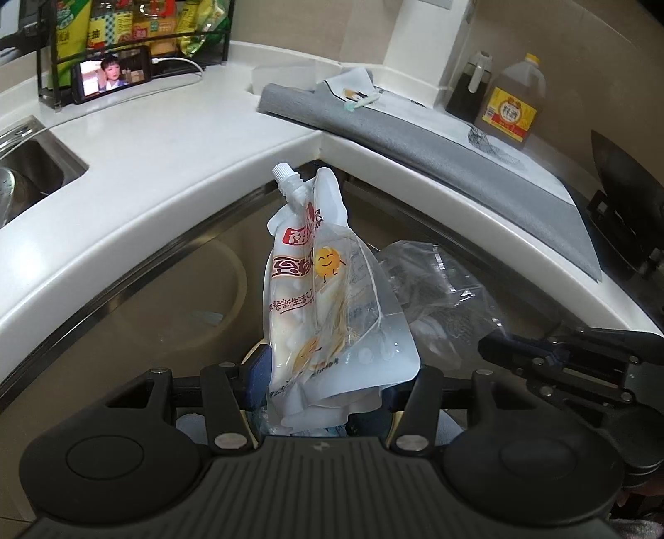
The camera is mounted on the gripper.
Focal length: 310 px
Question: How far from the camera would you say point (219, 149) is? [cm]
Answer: Roughly 26.9 cm from the viewpoint.

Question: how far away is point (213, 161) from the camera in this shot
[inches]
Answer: The camera is 9.9 in from point (213, 161).

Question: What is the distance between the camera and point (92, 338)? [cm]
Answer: Around 19.8 cm.

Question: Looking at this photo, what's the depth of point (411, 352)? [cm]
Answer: It's about 10.4 cm away.

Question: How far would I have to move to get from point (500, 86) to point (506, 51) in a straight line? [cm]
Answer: I get 15.3 cm.

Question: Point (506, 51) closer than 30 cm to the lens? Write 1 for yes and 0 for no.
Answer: 0

